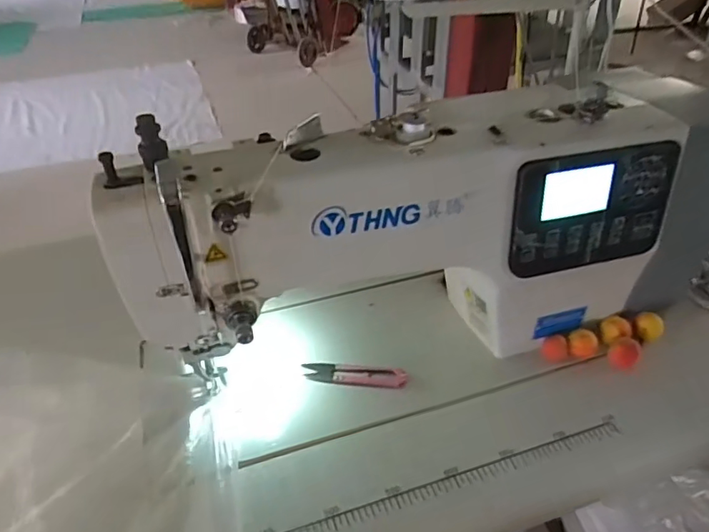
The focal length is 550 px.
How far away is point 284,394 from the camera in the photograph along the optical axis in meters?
0.514

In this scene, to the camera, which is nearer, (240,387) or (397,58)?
(240,387)

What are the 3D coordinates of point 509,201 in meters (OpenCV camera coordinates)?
(0.121, -0.050, 0.423)

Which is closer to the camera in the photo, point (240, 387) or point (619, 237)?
point (619, 237)

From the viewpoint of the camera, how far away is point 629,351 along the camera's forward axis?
0.511 m

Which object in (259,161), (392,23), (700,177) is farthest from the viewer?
(392,23)

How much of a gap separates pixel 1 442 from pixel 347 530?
0.264 metres

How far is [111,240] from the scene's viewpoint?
363 millimetres

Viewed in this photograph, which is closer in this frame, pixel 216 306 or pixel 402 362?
pixel 216 306

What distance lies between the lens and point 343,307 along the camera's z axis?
0.606 meters

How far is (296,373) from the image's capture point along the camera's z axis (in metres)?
0.531

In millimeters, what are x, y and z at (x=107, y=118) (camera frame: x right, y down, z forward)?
(-1165, -696, 2594)

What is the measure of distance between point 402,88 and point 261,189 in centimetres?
167.6

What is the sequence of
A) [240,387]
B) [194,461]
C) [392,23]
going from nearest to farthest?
[194,461] < [240,387] < [392,23]

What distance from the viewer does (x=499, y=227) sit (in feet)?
1.445

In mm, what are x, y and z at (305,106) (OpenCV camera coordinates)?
(-229, -743, 2562)

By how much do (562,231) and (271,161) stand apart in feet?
0.790

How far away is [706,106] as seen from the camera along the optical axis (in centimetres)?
55.6

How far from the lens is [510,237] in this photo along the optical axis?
440 mm

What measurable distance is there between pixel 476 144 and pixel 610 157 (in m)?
0.110

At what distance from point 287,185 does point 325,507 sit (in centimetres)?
24.5

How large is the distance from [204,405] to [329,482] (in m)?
0.137

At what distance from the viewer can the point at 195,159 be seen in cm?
40.4
